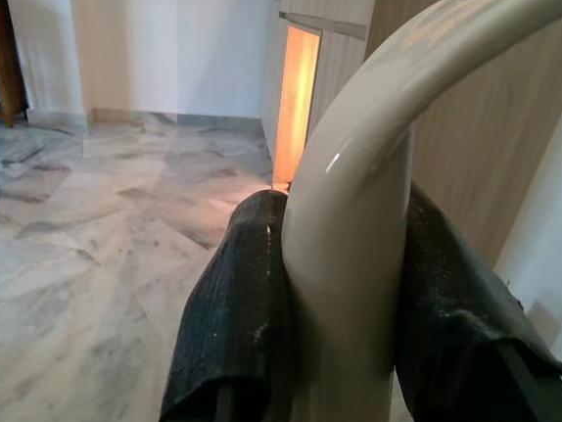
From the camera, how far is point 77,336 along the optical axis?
1.010 metres

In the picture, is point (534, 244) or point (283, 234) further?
point (534, 244)

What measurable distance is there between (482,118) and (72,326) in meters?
1.094

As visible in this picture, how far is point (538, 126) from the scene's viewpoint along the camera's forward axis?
778mm

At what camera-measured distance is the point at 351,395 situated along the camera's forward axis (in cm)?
7.2

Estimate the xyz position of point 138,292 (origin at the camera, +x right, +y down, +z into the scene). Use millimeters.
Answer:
(-423, 241, 1176)

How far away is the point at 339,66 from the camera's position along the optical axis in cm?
92.6

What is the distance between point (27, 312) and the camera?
1.065 meters

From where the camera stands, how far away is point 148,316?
1094 mm

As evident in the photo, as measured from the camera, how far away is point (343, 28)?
92.3cm

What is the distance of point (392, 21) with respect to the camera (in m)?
0.651

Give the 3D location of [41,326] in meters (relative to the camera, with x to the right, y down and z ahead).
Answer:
(-0.622, 0.300, 1.029)

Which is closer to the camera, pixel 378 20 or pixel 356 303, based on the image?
pixel 356 303

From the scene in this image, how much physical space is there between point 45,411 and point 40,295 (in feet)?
1.287

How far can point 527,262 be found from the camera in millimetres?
877

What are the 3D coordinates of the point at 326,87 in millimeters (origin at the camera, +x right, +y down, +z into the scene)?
(119, -322, 1021)

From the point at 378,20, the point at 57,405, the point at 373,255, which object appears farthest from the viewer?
the point at 57,405

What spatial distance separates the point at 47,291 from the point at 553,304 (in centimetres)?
129.0

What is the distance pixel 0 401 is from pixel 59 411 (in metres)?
0.130

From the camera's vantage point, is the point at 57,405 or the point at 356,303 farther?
the point at 57,405

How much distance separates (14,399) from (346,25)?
1101mm

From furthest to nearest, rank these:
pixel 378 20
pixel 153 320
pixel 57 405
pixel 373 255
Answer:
pixel 153 320 → pixel 57 405 → pixel 378 20 → pixel 373 255

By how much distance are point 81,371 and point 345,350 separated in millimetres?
1037
